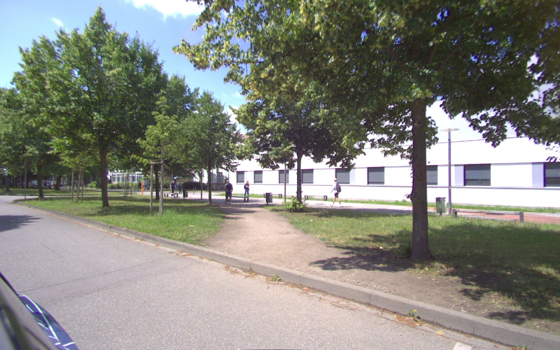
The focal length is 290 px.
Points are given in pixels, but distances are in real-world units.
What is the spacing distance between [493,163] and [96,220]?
22.7m

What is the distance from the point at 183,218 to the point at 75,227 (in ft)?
11.5

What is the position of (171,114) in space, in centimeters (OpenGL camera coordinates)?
(-483, 271, -1354)

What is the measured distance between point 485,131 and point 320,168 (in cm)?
2247

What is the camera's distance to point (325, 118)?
11983 mm

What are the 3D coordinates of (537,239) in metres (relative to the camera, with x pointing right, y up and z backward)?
(6.13, -1.49, -6.82)

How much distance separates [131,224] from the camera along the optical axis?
28.4 feet

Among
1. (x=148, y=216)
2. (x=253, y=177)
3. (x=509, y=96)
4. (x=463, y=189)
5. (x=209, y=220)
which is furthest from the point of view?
(x=253, y=177)

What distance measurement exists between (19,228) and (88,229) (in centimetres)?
249

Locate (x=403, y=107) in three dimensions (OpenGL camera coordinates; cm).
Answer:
(272, 138, -620)

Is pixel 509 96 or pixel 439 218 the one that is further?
pixel 439 218

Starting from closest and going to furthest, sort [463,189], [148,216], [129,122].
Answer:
1. [148,216]
2. [129,122]
3. [463,189]

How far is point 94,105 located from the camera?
1192cm

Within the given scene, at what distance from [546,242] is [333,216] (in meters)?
6.38

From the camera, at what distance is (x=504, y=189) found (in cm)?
1895

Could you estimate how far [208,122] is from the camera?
17.8 m

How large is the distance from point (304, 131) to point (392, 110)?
6.87 meters

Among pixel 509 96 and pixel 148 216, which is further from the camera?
pixel 148 216

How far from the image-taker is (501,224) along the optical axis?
9.13 metres

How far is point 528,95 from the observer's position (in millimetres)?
4975

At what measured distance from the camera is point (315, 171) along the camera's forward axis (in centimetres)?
2900

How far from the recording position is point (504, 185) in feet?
62.2
